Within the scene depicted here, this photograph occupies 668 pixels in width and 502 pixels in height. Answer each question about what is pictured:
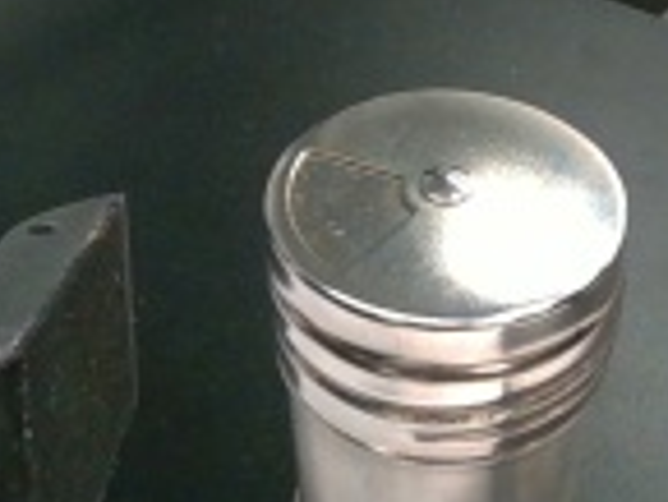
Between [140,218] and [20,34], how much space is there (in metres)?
0.091

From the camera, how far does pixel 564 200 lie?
0.363 feet

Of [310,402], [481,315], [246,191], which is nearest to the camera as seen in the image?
[481,315]

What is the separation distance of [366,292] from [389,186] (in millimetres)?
17

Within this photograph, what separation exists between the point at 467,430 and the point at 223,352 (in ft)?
0.316

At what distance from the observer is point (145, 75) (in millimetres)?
269

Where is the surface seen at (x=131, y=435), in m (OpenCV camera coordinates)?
(-0.037, 0.034, 0.186)

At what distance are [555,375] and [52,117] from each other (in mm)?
184

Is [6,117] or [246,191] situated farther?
[6,117]

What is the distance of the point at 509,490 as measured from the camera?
0.120 m

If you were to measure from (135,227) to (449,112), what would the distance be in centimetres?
11.9

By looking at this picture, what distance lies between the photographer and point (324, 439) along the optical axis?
4.81 inches

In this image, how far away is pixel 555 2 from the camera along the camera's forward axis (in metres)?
0.288

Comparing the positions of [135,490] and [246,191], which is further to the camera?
[246,191]

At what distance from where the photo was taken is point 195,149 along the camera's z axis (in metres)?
0.245

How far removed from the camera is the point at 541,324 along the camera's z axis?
0.100 metres

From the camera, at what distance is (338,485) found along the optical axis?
0.127m

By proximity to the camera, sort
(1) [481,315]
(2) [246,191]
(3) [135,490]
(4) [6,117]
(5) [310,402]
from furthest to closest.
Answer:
(4) [6,117] > (2) [246,191] > (3) [135,490] > (5) [310,402] > (1) [481,315]

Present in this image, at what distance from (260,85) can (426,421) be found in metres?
0.169

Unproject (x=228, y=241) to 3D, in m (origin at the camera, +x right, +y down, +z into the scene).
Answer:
(-0.023, -0.002, 0.221)

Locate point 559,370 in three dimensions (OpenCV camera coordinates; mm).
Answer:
(24, 13, 108)

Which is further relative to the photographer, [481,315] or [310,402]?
[310,402]

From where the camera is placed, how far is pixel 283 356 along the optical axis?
0.122m
